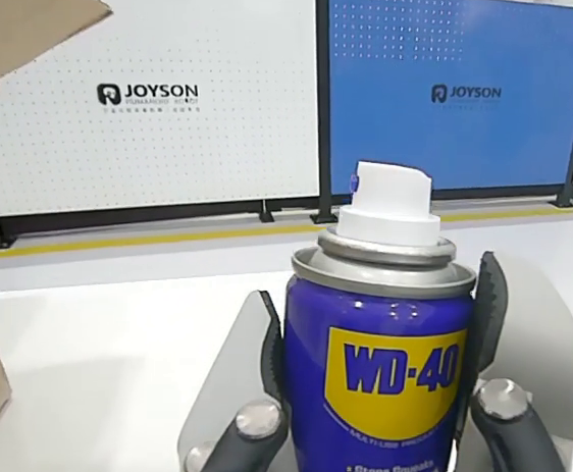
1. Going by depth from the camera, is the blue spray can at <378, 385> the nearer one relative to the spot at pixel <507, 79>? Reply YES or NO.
YES
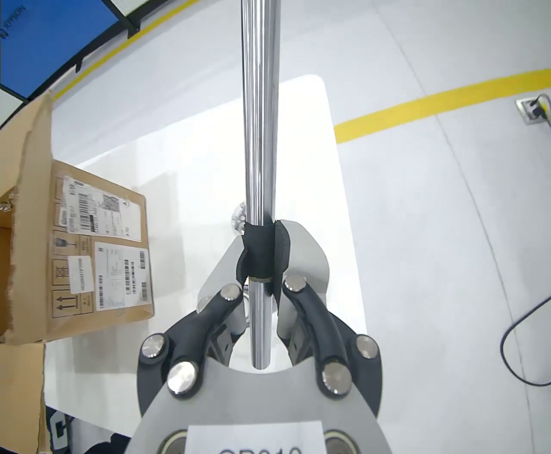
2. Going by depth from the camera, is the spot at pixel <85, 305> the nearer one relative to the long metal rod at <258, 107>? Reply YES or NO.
NO
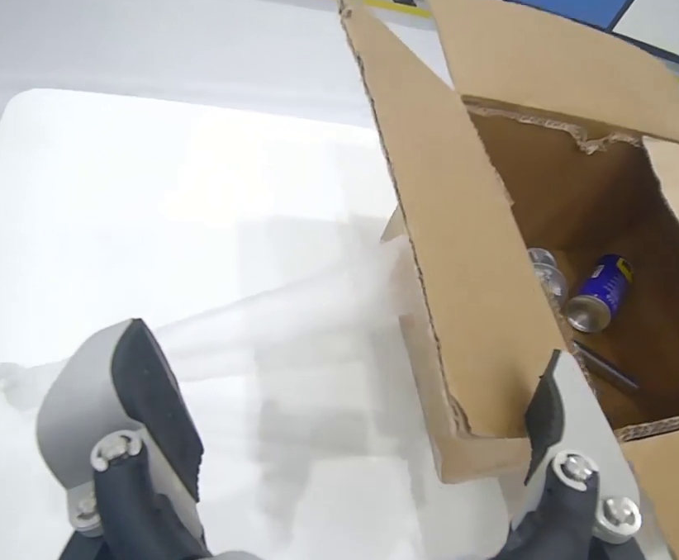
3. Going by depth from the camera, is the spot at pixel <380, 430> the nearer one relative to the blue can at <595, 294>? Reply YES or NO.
YES
